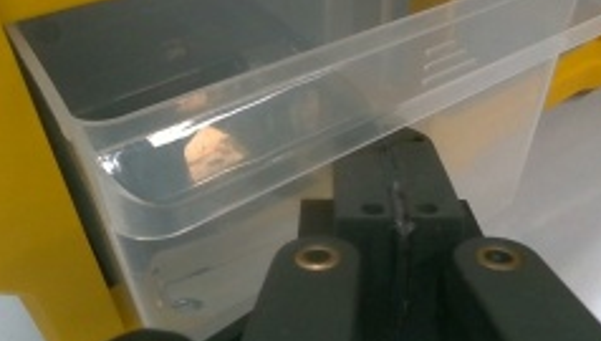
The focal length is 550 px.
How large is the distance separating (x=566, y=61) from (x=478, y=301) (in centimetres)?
20.5

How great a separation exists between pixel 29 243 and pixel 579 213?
0.182 m

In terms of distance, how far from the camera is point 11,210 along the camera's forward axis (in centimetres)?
10.8

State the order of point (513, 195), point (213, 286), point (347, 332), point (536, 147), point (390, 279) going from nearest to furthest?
point (347, 332), point (390, 279), point (213, 286), point (513, 195), point (536, 147)

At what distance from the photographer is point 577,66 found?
0.768ft

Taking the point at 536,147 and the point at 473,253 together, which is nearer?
the point at 473,253

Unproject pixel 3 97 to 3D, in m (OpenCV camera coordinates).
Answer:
(-0.051, -0.013, 0.095)

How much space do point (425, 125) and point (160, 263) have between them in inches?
2.57

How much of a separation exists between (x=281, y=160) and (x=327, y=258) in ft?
0.055

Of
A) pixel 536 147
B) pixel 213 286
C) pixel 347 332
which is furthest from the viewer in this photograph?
pixel 536 147

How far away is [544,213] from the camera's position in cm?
20.1

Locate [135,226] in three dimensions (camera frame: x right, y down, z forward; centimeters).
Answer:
(-2.1, 0.7, 7.2)

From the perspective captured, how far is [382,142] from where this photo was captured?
10.9cm

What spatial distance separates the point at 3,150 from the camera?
0.330 feet

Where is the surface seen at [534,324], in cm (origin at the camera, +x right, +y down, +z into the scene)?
(2.6, 1.7, 6.1)

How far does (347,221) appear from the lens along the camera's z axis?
0.266 ft

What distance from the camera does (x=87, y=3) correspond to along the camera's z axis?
9.9 cm

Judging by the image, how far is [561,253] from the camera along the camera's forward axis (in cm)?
18.8

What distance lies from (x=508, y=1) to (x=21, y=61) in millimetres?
87

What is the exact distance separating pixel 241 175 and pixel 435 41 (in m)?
0.041

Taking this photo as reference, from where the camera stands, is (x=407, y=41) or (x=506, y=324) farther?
(x=407, y=41)

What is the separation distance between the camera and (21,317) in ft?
0.577

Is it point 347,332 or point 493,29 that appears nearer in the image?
point 347,332
